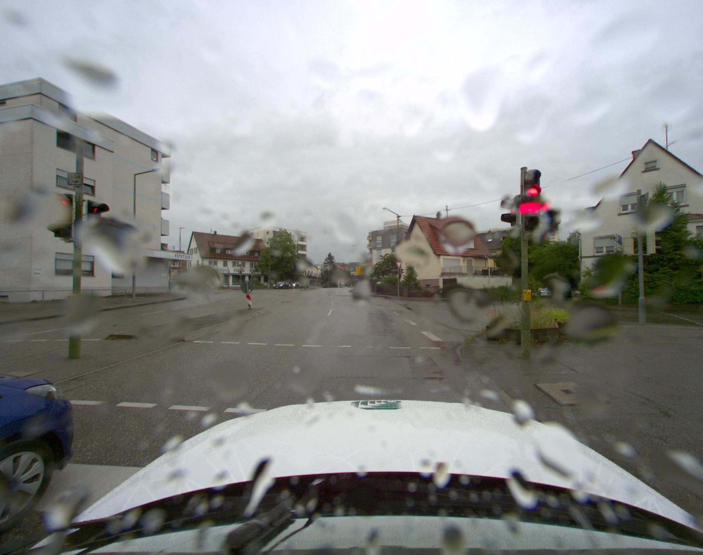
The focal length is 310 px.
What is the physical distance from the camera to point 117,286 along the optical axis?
28792 millimetres

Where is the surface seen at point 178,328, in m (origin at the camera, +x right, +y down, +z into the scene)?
(-4.93, 1.44, 9.32)

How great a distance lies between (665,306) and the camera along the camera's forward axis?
17.1 meters

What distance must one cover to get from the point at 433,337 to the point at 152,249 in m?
32.4

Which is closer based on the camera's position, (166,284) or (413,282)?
(413,282)

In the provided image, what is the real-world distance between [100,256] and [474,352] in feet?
96.7

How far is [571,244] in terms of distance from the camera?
27.0 metres

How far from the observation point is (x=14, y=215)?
2217 centimetres

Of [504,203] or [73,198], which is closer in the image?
[504,203]

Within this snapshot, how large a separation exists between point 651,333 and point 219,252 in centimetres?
7802

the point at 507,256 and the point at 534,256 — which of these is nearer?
the point at 534,256

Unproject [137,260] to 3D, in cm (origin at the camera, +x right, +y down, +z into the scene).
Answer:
(-1990, -153, 3068)

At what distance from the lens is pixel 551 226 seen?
209 inches

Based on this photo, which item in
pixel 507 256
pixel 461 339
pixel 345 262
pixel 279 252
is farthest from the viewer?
pixel 279 252

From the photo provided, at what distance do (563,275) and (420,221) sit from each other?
15.2 metres

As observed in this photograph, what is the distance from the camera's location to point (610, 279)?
19524 millimetres

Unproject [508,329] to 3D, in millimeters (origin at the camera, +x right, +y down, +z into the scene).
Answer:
(3611, 1170, 6893)

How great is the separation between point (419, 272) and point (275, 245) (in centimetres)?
4672

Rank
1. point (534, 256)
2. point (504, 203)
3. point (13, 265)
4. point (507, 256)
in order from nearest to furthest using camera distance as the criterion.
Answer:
point (504, 203) < point (13, 265) < point (534, 256) < point (507, 256)

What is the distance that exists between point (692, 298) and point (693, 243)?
328cm

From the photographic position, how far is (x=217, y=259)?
74.0m

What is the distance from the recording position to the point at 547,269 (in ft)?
93.6

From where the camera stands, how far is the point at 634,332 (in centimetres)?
753
